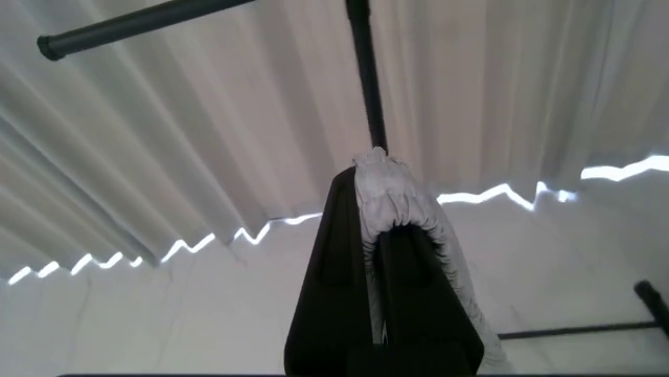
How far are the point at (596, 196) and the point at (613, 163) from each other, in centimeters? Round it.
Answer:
~15 centimeters
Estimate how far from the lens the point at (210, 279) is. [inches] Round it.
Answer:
The depth is 60 inches.
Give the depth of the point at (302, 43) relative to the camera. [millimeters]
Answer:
Around 1046 millimeters.
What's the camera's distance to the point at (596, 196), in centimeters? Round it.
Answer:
About 135 centimeters.
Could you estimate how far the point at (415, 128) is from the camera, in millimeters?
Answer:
Roughly 1218 millimeters from the viewpoint.
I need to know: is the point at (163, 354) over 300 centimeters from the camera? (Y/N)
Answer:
N
